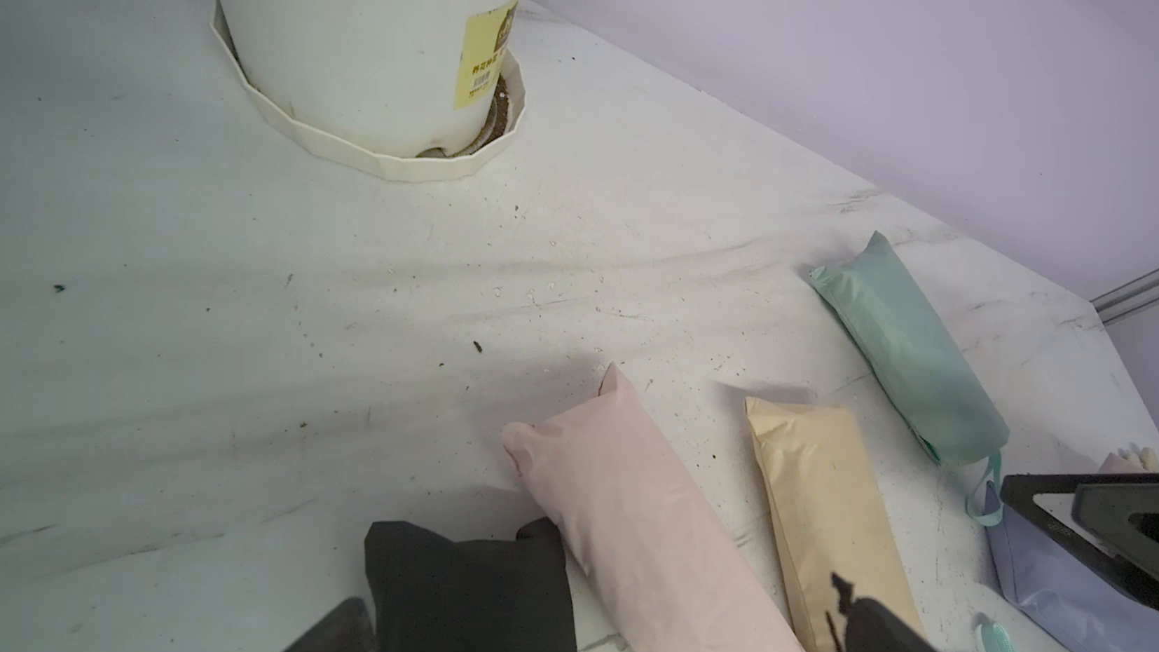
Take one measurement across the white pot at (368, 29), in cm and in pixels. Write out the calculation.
True span ≈ 12.6 cm
Edges: (236, 50), (504, 50)
Span in pixels = 504 − 236 = 268 px
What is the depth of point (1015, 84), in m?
0.464
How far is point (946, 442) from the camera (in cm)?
34.6
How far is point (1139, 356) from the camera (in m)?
0.655
